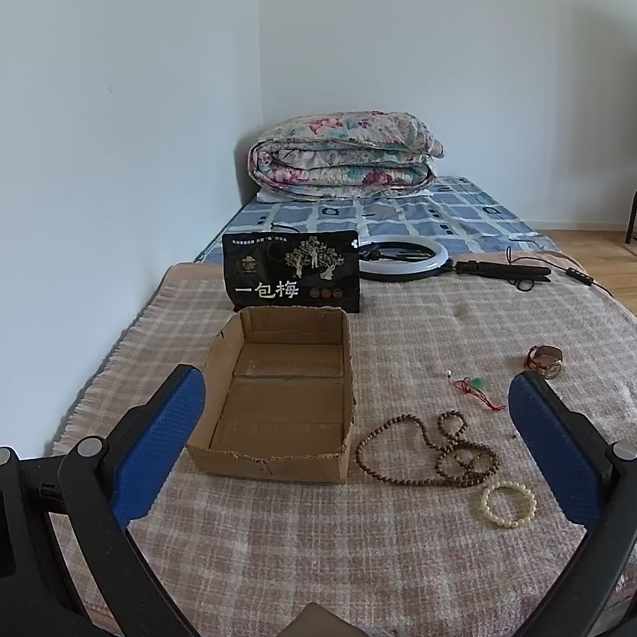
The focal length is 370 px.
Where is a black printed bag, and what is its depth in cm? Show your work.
Location: (292, 280)
Opposite edges: (223, 272), (360, 271)
Size in pixels = sqrt((360 - 223)**2 + (272 - 271)**2) = 137 px
Actual size ~ 24.1 cm
Distance from the camera = focal length * actual size / size in pixels = 370 * 24.1 / 137 = 65.1 cm
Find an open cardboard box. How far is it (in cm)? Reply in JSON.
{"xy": [280, 397], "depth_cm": 45.0}
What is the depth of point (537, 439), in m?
0.086
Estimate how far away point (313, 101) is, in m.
1.717
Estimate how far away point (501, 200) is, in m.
1.952
